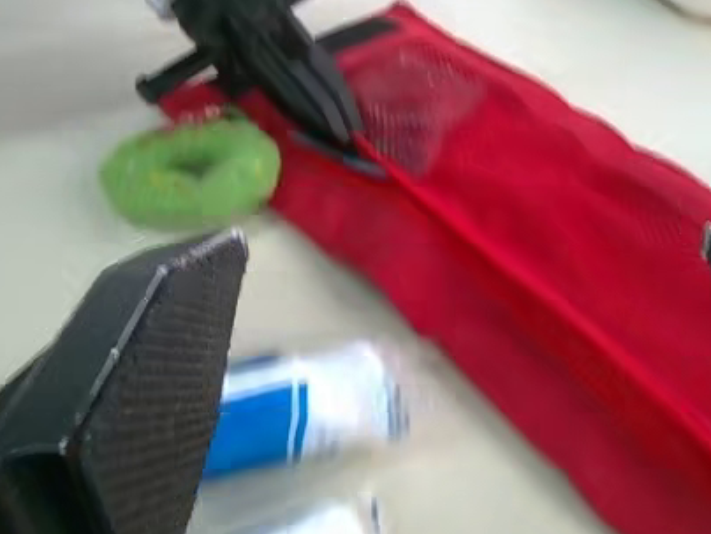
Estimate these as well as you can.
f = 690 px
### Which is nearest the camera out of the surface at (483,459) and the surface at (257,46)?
surface at (483,459)

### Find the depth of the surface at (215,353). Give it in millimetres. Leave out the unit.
92

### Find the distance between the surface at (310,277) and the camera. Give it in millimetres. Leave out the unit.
298

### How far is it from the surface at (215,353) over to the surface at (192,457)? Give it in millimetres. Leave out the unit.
14

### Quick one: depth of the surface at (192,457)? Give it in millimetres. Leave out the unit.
83

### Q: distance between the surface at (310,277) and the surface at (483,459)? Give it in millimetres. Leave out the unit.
105

